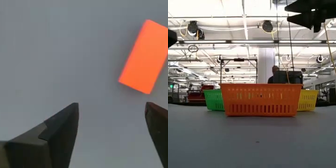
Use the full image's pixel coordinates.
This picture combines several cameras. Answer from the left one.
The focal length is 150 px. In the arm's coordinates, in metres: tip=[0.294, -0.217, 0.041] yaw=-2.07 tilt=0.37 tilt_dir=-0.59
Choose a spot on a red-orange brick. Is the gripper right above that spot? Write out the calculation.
Red-orange brick: at (147, 55)
Spot straight below the gripper: (106, 104)
Gap right in the image ≈ 0.037 m
Gap up in the image ≈ 0.047 m
Image right, in the arm's axes = (cos(yaw), sin(yaw)) = (cos(-2.07), sin(-2.07)) = (-0.479, -0.878)
Image up, in the arm's axes = (-sin(yaw), cos(yaw)) = (0.878, -0.479)
Move = gap right × image right + gap up × image up = 0.037 × (-0.479, -0.878) + 0.047 × (0.878, -0.479) = (0.024, -0.055) m
Target = tip + move = (0.294, -0.217) + (0.024, -0.055) = (0.318, -0.272) m
Length of the move = √(0.024² + (-0.055)²) = 0.060 m
Lined up (within 0.02 m)? 0.060 ≥ 0.02, so no
